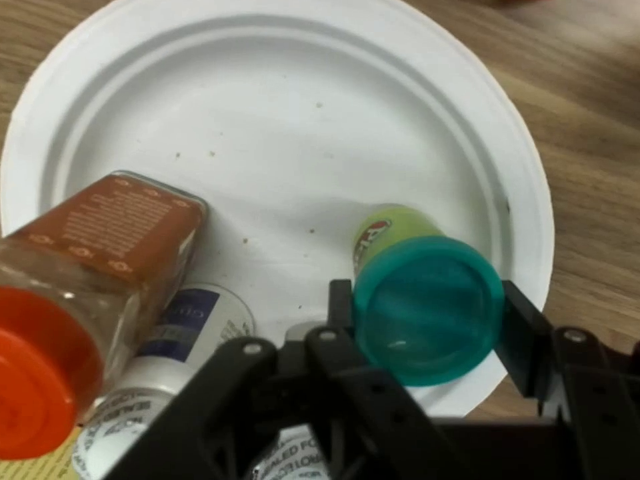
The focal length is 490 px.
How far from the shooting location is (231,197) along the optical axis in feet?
0.680

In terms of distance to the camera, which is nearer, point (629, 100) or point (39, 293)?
point (39, 293)

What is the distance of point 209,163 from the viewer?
202mm

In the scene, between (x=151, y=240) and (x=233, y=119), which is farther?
(x=233, y=119)

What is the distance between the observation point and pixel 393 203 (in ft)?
0.658

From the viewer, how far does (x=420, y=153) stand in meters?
0.191

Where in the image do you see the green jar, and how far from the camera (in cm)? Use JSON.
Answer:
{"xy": [388, 229], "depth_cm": 17.4}

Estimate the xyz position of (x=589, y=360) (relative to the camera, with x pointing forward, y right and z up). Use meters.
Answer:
(0.111, 0.062, -0.028)

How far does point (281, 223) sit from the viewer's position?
21.0 cm

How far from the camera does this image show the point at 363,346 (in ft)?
0.508

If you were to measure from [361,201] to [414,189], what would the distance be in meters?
0.022

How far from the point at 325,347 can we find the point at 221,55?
11.6 centimetres

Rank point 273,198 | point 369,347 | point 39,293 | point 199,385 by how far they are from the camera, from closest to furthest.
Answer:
point 199,385, point 39,293, point 369,347, point 273,198

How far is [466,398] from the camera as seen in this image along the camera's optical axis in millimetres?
216

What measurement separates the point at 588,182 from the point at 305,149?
0.113 m

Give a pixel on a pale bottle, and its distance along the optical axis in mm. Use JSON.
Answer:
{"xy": [191, 326], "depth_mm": 193}

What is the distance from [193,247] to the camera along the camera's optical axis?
0.205 meters

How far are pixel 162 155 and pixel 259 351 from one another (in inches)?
4.58

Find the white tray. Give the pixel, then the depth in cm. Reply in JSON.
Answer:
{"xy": [278, 134], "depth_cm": 19.4}

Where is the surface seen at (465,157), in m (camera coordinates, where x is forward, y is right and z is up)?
(0.180, 0.054, 0.031)
